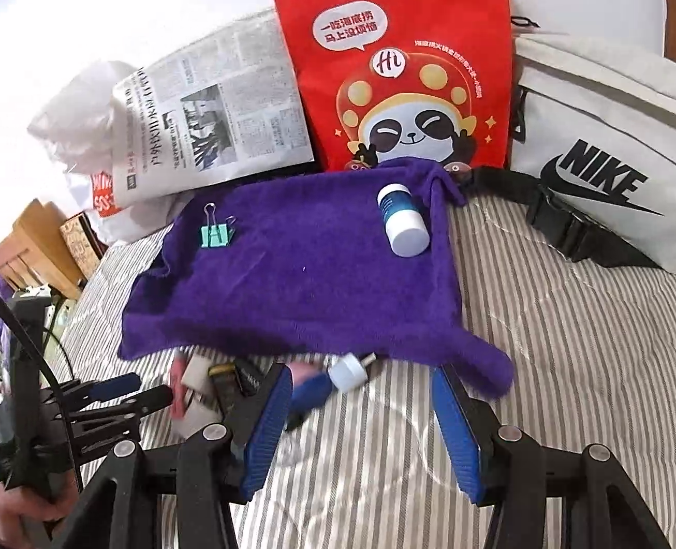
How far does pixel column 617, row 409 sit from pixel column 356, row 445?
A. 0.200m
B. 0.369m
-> A. 0.200m
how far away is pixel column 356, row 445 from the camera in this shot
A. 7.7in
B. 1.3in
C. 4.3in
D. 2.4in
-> A. 7.7in
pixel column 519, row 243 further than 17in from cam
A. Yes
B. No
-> B. No
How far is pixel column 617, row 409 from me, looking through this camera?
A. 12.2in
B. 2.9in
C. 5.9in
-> C. 5.9in
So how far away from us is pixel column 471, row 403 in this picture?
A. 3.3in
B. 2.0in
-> A. 3.3in
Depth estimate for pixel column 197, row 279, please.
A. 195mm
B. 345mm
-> B. 345mm
